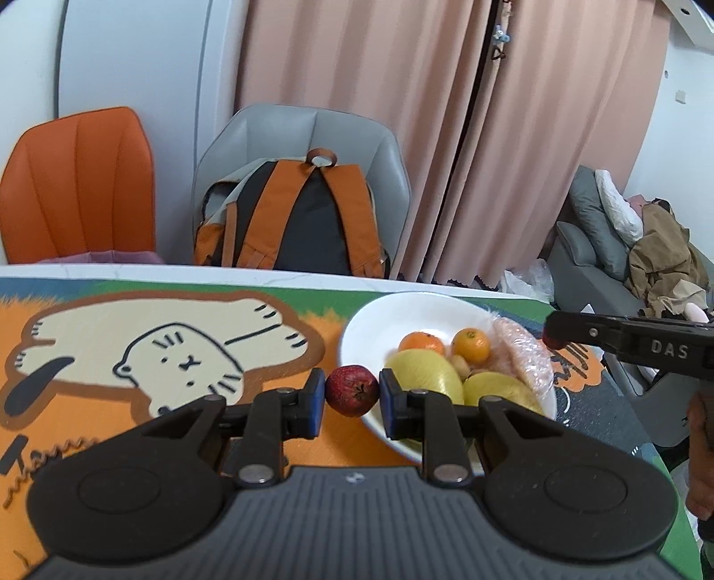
What's the as-the-crow-flies distance from the dark red fruit at (353, 391) to the spot at (586, 205) (millimeters)? Tell me briefly.
About 2129 millimeters, straight-line.
What's the as-the-crow-flies distance from the white bowl at (375, 321) to the spot at (488, 113) (millimeters)? Tell me briefly.
About 1423 millimeters, straight-line.
What's the as-the-crow-flies distance from the spot at (584, 119) to the spot at (138, 100) (millimeters)? Tell me briefly.
About 2054 millimeters, straight-line.
What's the as-the-crow-flies distance from the spot at (612, 234) to the spot at (125, 86) (millimeters)? Tell me briefly.
About 2354 millimeters, straight-line.
